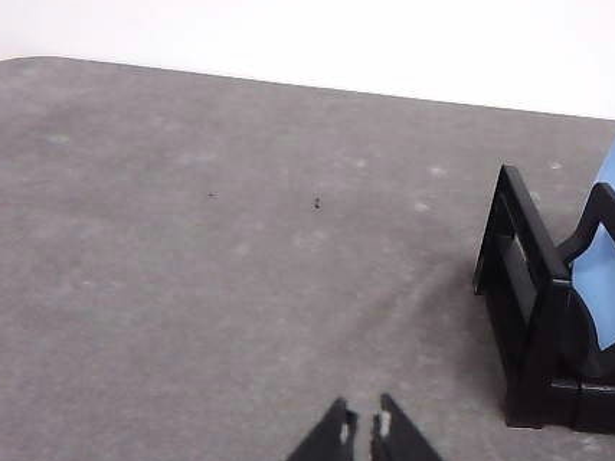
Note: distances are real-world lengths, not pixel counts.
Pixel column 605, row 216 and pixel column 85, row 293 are 28 centimeters apart.
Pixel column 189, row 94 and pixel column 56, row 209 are 27 centimeters apart.
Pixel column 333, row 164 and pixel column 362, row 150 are 5 centimeters apart.
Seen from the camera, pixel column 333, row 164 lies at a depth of 55 centimeters.
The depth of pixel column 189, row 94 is 68 centimeters.
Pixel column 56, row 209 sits 45 centimeters from the camera.
